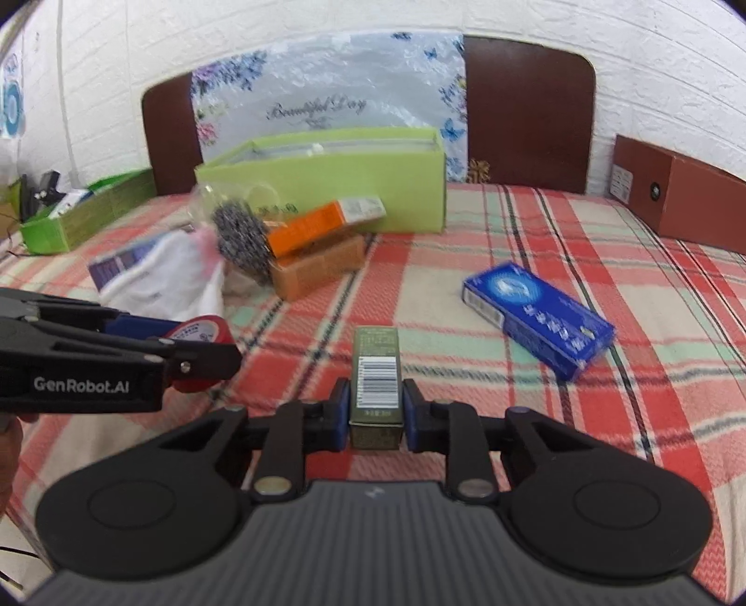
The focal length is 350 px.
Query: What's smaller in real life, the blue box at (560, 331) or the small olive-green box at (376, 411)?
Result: The small olive-green box.
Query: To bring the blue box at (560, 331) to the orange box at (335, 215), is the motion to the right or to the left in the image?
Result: Left.
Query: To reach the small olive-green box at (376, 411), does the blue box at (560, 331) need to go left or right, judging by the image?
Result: Left.
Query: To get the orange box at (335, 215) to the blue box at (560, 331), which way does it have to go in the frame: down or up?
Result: Down.
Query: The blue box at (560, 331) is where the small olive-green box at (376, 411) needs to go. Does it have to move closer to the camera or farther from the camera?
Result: Farther.
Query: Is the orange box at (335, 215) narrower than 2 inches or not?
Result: Yes.
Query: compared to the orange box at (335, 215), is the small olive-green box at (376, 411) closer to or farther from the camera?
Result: Closer.
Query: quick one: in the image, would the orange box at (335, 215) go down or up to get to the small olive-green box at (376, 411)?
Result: Down.
